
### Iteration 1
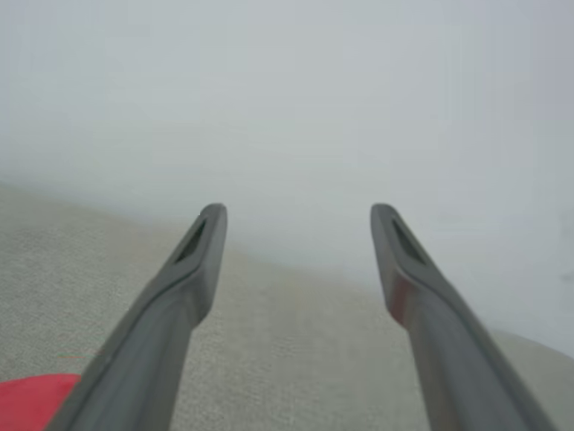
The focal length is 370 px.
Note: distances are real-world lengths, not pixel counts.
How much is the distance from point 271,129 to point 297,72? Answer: 99 mm

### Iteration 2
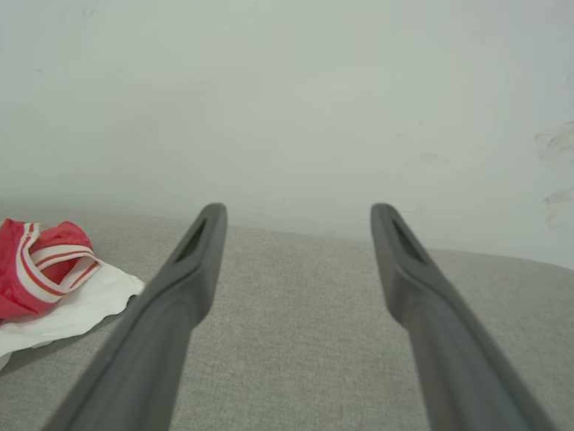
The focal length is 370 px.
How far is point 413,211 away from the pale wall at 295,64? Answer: 307 mm
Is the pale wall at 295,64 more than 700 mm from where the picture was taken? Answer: no
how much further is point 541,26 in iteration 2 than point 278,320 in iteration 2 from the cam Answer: 160 mm
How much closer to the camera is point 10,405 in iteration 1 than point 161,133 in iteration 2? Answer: 378 mm

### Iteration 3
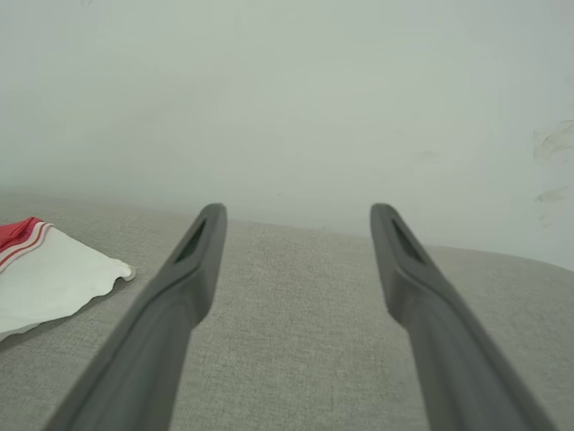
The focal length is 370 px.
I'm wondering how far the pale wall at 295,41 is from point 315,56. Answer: 35 mm
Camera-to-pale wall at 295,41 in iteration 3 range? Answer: 514 mm
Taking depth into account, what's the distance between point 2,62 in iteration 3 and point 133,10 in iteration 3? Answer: 262 mm
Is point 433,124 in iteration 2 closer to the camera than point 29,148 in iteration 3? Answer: yes
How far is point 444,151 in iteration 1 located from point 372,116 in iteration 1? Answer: 120 mm
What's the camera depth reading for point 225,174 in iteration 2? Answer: 622 mm
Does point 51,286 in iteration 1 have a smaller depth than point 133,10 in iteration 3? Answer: yes
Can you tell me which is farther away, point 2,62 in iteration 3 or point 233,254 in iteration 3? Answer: point 2,62 in iteration 3
